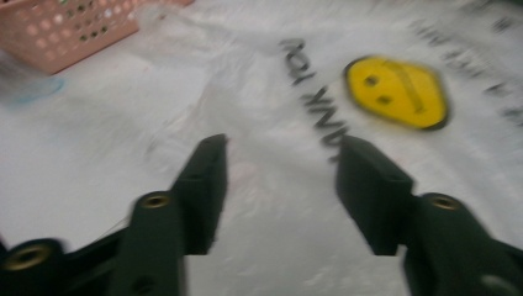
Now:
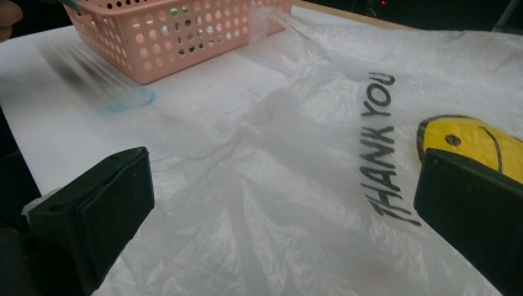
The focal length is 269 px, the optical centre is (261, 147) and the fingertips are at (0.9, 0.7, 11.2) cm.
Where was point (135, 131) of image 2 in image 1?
[44, 116]
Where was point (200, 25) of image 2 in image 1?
[96, 9]
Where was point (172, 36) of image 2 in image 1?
[68, 23]
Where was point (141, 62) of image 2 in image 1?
[42, 52]
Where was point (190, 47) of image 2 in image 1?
[92, 32]
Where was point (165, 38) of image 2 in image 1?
[61, 26]
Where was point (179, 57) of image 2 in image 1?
[83, 43]
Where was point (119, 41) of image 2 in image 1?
[11, 34]
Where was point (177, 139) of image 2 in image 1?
[83, 116]
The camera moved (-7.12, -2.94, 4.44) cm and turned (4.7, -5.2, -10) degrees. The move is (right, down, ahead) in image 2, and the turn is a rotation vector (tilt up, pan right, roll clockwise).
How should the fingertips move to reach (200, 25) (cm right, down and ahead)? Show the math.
Match in image 1: (96, 9)
Lens distortion: small
Corrected for the turn = (96, 9) rotated by (-4.7, 5.2, 10) degrees = (155, 19)
Shift in x = 155 - 200 = -45 px
Pixels from centre = 155 - 261 = -106 px
Depth = (focal length × move right - pixels from centre × move ahead) / shift = (269 × (-7.12) - (-106) × 4.44) / (-45) = (-1915.28 - (-470.64)) / (-45) = -1444.64 / (-45) = 32.1 cm
Right of the camera ≈ -7.3 cm
Down from the camera ≈ -14.8 cm
Offset = (right, down, depth) - fingertips = (-7.3, -14.8, 32.1) - (0.9, 0.7, 11.2) = (-8.2, -15.5, 20.9) cm
Between the fingers? no
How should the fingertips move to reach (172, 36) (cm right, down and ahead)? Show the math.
Match in image 1: (68, 23)
Lens distortion: small
Corrected for the turn = (68, 23) rotated by (-4.7, 5.2, 10) degrees = (129, 28)
Shift in x = 129 - 172 = -43 px
Pixels from centre = 129 - 261 = -132 px
Depth = (focal length × move right - pixels from centre × move ahead) / shift = (269 × (-7.12) - (-132) × 4.44) / (-43) = (-1915.28 - (-586.08)) / (-43) = -1329.2 / (-43) = 30.9 cm
Right of the camera ≈ -10.3 cm
Down from the camera ≈ -12.9 cm
Offset = (right, down, depth) - fingertips = (-10.3, -12.9, 30.9) - (0.9, 0.7, 11.2) = (-11.2, -13.6, 19.7) cm
Between the fingers? no
